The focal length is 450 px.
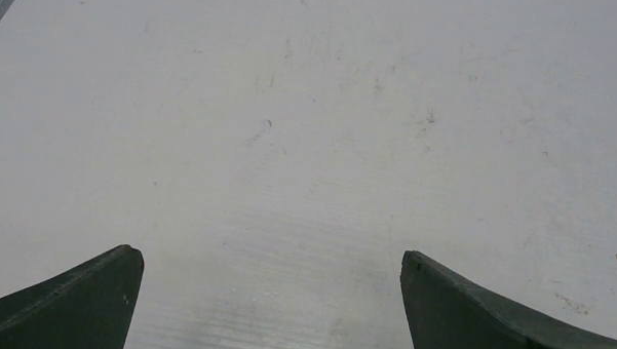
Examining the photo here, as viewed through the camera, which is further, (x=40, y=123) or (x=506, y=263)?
(x=40, y=123)

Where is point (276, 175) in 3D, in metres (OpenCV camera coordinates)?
(-0.018, 0.001, 0.246)

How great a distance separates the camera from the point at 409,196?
9.63 inches

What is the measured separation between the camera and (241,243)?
223 millimetres

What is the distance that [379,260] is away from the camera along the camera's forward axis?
223 mm

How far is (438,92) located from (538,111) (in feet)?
0.201

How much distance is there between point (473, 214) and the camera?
242mm

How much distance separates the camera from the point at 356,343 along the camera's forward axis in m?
0.201

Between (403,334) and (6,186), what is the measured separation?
0.723 feet

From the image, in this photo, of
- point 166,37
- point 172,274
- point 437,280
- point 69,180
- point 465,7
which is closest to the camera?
point 437,280

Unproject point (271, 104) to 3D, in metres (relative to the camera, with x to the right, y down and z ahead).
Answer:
(-0.023, -0.042, 0.272)

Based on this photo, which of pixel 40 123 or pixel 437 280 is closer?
pixel 437 280

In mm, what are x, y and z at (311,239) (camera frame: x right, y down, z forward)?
(1, 34, 227)

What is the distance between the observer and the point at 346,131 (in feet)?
0.867

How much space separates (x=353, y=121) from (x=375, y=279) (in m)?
0.098

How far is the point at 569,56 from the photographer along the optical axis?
0.309m

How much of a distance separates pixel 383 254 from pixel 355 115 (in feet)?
0.292

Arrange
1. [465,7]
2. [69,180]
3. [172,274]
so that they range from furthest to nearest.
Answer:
[465,7]
[69,180]
[172,274]

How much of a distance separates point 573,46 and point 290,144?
0.688 ft

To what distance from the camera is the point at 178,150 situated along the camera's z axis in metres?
0.250

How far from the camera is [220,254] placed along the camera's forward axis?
0.219m

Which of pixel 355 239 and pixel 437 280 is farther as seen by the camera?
pixel 355 239

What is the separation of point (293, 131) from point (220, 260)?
0.288 ft
